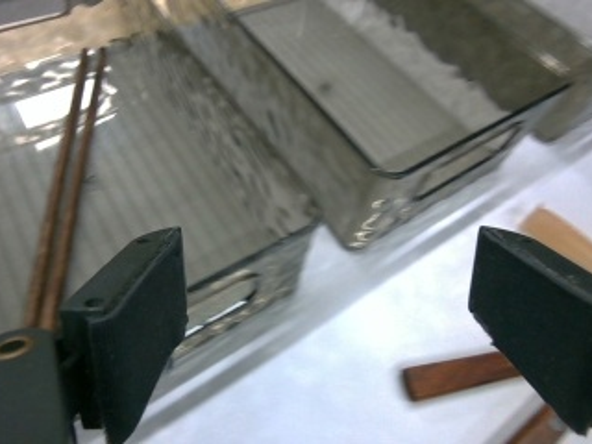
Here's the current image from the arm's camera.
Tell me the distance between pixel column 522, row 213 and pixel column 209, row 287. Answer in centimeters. Roughly 23.0 centimeters.
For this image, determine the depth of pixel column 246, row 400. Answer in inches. Estimated at 7.7 inches.
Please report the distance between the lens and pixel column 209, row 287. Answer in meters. The depth is 0.149 meters.
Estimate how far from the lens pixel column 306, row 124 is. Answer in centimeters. The depth is 21.8 centimeters.
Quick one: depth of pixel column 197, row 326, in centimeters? Close to 17.7 centimeters.
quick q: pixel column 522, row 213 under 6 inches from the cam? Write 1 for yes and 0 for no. 0
